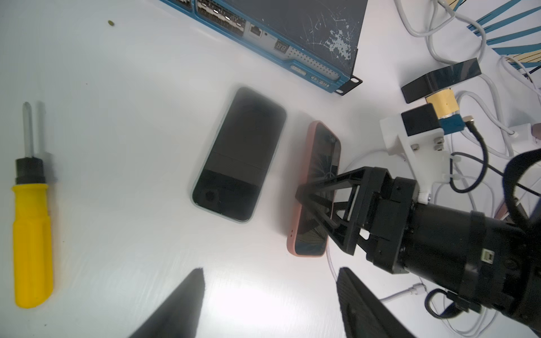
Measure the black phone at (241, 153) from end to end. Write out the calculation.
Actual size ≈ 14.6 cm
Edge pixels: (218, 213), (264, 97)
Apparent size = √((264 − 218)² + (213 − 97)²) = 125 px
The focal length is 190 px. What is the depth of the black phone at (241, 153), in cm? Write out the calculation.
Distance = focal length × actual size ÷ apparent size = 190 × 14.6 ÷ 125 = 22.2 cm
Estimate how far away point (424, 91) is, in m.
0.315
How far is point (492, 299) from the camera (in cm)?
11.5
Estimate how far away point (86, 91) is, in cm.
19.1
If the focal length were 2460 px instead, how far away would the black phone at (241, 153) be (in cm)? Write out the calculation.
Distance = focal length × actual size ÷ apparent size = 2460 × 14.6 ÷ 125 = 287.3 cm
